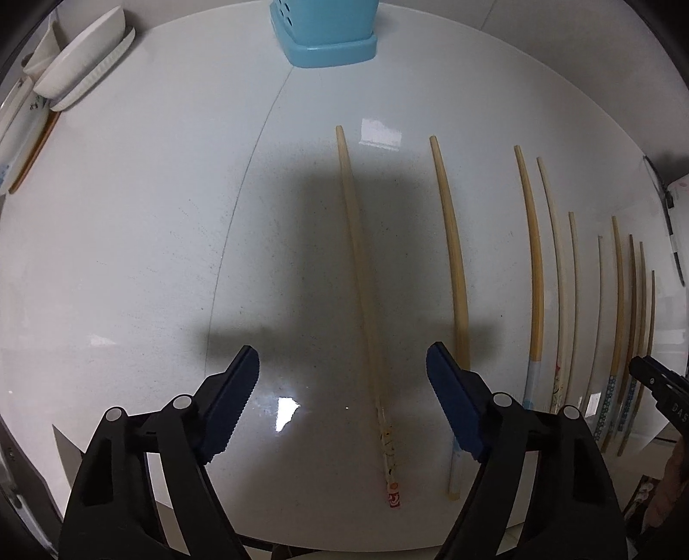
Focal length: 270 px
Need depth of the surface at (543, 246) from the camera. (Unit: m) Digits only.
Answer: 0.143
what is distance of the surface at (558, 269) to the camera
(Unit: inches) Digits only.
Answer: 5.6
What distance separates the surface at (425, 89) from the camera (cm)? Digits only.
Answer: 15.6
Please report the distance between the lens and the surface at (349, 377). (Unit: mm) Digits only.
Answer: 127
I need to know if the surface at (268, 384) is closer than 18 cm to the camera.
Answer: Yes
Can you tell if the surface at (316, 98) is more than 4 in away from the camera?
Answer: Yes
